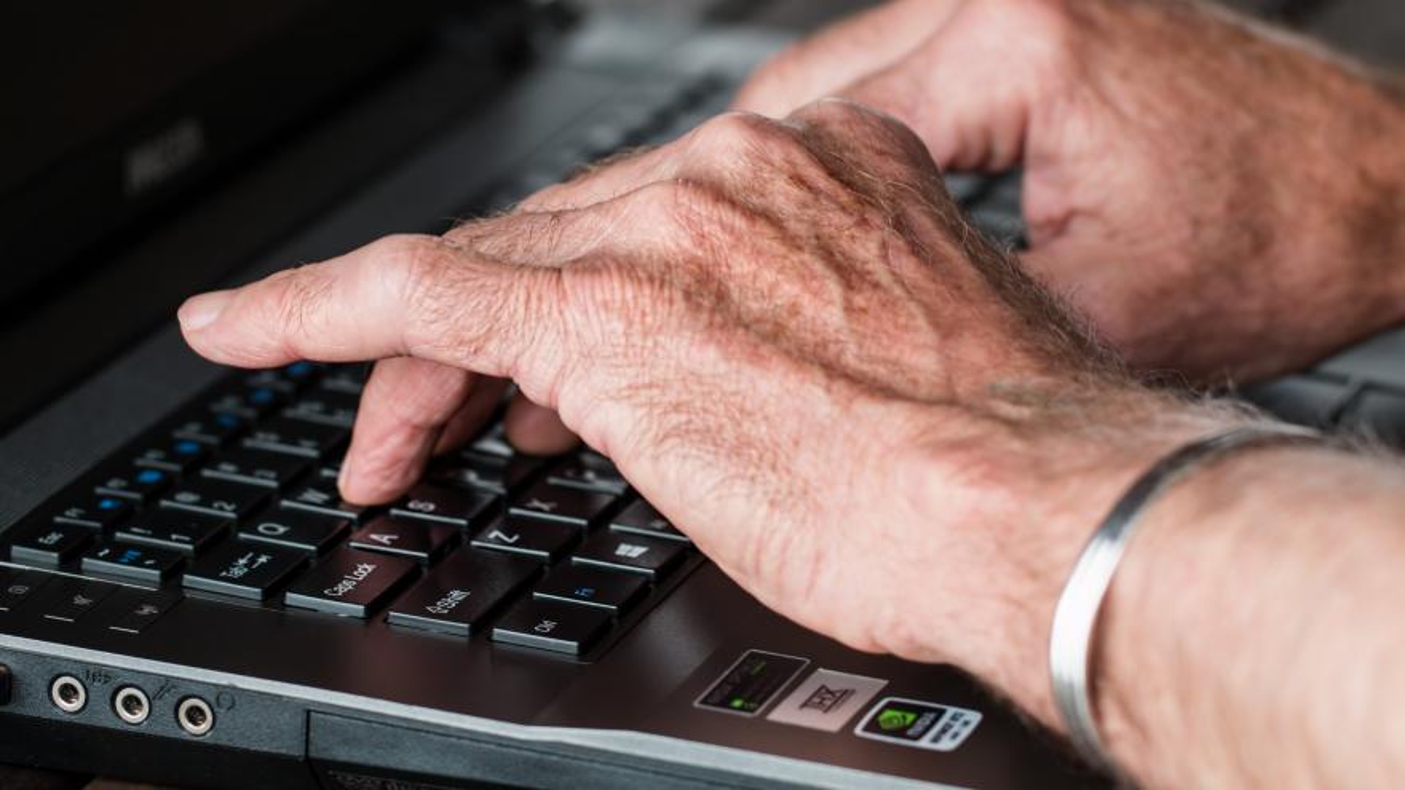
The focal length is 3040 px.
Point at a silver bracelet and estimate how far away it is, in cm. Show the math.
Location: (1104, 568)
Endpoints: (1056, 706), (1238, 428)
Size in the image = sqrt((1238 - 1056)^2 + (706 - 428)^2) = 332 px
Actual size: about 5.1 cm
Distance = focal length * actual size / size in the image = 3040 * 5.1 / 332 = 46.7 cm
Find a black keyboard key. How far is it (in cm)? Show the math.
Location: (463, 592)
Endpoints: (388, 621), (534, 562)
Size in the image = sqrt((534 - 388)^2 + (621 - 562)^2) = 157 px
Actual size: about 2.7 cm
Distance = focal length * actual size / size in the image = 3040 * 2.7 / 157 = 52.3 cm
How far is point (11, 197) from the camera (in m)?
0.622
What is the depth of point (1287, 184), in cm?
63.2
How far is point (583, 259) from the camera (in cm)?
53.0
